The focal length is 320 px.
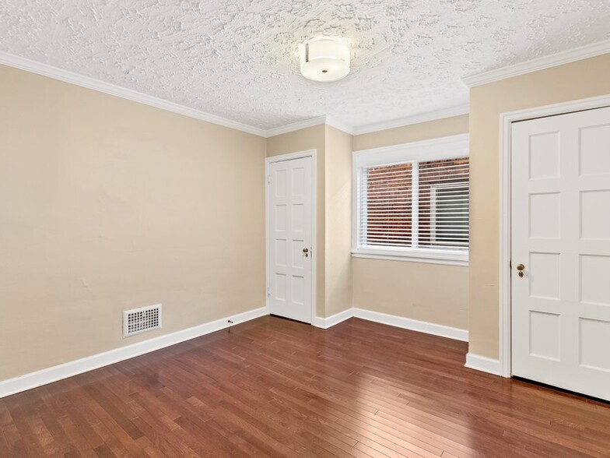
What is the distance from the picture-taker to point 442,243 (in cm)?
377

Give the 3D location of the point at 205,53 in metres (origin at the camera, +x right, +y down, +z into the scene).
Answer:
(-0.76, -1.34, 2.47)

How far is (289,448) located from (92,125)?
314 centimetres

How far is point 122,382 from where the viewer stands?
277 cm

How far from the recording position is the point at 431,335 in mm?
3715

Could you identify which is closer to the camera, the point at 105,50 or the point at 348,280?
the point at 105,50

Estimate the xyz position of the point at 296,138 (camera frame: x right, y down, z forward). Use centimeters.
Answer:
(-11, -123, 431)

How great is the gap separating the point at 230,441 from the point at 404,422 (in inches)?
45.1

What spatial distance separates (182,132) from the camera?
3698 mm

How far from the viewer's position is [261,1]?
1.88 metres

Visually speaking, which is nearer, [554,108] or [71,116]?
[554,108]

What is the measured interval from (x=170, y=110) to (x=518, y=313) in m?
3.97

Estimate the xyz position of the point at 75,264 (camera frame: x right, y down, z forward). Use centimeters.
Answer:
(-205, 32, 294)

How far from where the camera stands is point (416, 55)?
2.45 metres

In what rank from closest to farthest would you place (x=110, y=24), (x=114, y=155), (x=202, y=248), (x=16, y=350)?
(x=110, y=24) < (x=16, y=350) < (x=114, y=155) < (x=202, y=248)

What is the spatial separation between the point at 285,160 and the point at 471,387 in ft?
11.0

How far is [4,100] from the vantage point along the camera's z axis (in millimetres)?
2580

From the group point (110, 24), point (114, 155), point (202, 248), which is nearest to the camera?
point (110, 24)

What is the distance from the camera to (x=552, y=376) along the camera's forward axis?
2474 millimetres

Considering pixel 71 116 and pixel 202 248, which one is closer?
pixel 71 116

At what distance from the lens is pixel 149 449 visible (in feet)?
6.40

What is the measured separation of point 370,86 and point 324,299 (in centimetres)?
251

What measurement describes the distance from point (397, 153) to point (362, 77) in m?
1.47
